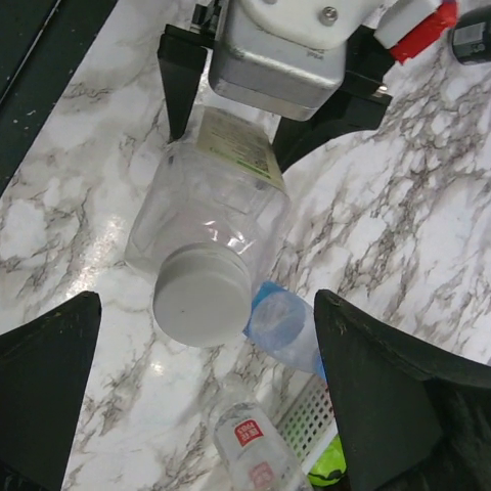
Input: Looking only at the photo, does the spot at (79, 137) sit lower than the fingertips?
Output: No.
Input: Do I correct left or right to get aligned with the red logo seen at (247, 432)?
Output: right
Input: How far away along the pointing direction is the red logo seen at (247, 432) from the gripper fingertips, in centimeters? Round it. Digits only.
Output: 3
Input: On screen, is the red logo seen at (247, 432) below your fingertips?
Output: Yes.
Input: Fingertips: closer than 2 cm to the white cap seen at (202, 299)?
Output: Yes.
